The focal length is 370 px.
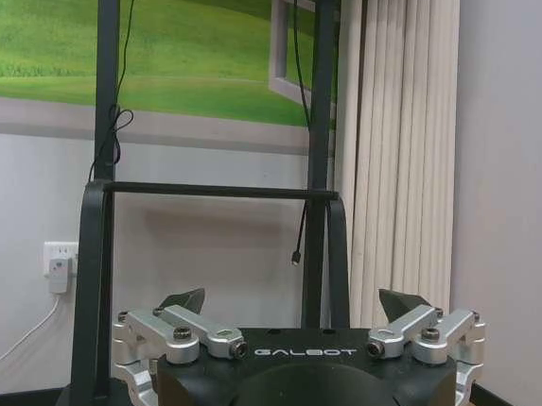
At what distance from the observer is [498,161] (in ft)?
3.239

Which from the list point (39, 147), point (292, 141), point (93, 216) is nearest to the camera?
point (93, 216)

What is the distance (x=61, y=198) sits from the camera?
910 mm

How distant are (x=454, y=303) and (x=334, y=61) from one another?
2.661 ft

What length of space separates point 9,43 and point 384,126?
3.087 ft

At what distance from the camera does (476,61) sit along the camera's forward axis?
1.062 m

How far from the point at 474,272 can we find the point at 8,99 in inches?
50.86

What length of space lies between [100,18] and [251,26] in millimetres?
397

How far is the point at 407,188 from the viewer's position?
3.406 ft

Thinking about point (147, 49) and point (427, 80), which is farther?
point (427, 80)

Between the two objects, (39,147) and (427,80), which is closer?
(39,147)

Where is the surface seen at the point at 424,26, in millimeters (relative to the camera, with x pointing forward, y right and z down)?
(1039, 431, -497)

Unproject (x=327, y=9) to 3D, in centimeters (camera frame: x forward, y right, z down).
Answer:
(95.1, 14.6, -49.5)

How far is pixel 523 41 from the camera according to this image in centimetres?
93.7

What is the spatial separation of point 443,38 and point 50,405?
1444 mm

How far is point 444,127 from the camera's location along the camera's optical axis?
1.069 m

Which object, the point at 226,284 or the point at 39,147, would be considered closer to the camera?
the point at 39,147

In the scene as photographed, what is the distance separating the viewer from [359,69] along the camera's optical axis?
1014 mm

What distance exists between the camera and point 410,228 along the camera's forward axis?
1043 mm

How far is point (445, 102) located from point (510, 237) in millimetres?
417

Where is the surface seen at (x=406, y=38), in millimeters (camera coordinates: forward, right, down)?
(1029, 377, -460)

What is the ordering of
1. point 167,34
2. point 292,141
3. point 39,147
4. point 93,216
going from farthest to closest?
point 292,141 > point 167,34 > point 39,147 > point 93,216

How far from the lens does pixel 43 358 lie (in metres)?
0.912
